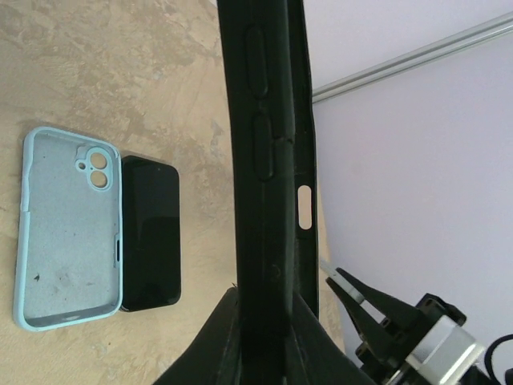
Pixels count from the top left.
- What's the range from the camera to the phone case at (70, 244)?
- In camera coordinates, the phone case at (70, 244) has a depth of 246 mm.
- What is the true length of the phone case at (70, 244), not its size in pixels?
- The span of the phone case at (70, 244) along its longest direction is 152 mm.
